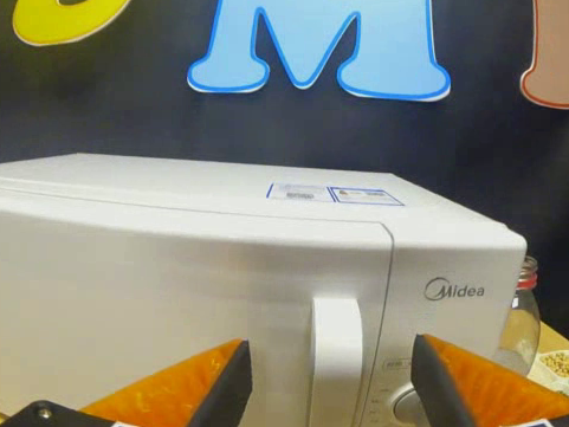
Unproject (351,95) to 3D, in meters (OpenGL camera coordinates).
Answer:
(0.083, 0.171, -0.462)

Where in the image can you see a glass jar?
(522, 324)

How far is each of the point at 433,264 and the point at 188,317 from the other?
0.114 meters

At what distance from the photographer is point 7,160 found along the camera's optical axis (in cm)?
53.3

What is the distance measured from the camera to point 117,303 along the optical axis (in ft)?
0.557

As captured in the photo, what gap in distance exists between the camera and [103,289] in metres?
0.168

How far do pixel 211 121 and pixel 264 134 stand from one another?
75 mm

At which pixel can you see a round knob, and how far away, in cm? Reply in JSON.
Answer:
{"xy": [408, 407], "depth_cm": 17.6}

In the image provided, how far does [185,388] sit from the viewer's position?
11.1 centimetres

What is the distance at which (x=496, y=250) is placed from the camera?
0.158 meters

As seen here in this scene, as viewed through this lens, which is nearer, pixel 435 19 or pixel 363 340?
pixel 363 340

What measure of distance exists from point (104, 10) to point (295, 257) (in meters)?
0.558

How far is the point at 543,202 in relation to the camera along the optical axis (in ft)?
1.599

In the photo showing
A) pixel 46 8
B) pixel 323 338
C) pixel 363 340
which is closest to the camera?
pixel 323 338

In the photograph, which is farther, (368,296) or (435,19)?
(435,19)

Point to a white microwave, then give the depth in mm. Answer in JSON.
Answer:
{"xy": [157, 283], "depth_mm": 166}

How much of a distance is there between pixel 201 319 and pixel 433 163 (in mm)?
408

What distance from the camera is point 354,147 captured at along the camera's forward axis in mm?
478

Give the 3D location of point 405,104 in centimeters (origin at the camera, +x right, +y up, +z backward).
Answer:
(15.2, 15.9, -45.9)

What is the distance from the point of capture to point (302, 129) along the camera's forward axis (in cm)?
48.0
